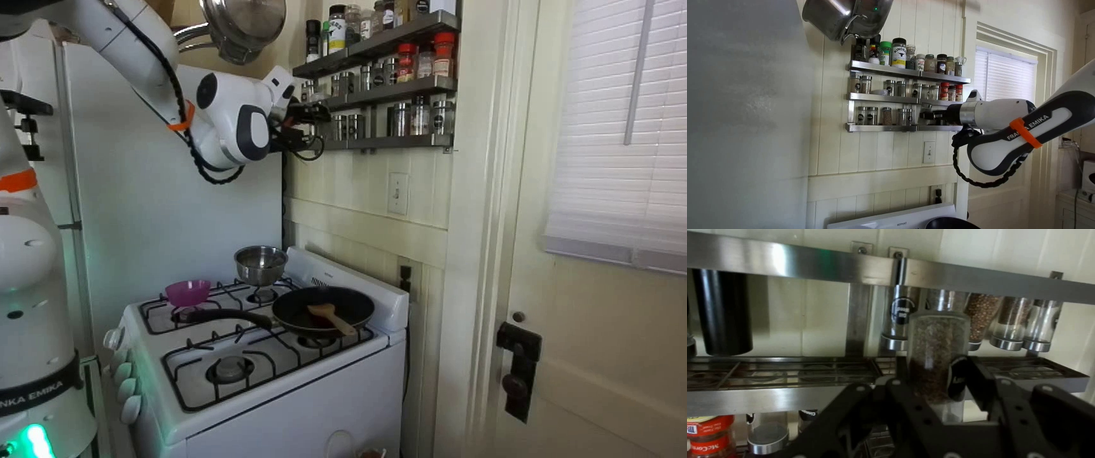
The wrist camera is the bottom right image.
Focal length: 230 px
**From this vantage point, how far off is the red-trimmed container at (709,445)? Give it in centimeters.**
The depth is 25.4 cm.

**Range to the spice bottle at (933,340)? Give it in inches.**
Looks like 5.8 in.

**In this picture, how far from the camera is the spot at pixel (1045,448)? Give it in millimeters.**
The camera is 73 mm from the spot at pixel (1045,448).

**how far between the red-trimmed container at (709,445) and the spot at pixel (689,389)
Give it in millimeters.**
My estimate is 84 mm.

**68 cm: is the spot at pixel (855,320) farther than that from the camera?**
nope

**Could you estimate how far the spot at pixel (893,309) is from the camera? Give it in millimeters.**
262 mm, roughly.

